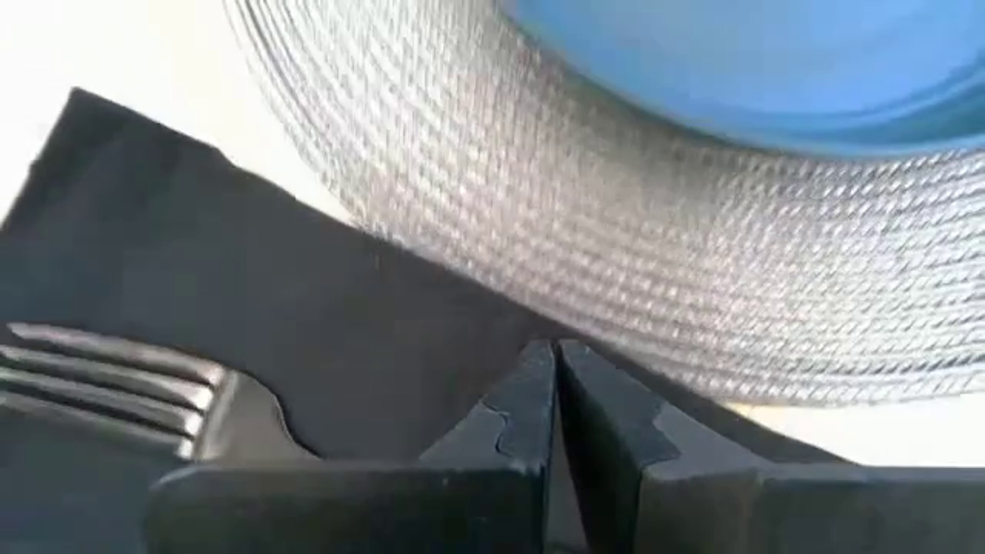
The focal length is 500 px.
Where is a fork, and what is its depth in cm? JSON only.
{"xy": [139, 391], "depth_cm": 13.8}
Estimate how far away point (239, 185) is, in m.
0.15
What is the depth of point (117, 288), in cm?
14.8
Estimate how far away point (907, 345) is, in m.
0.14
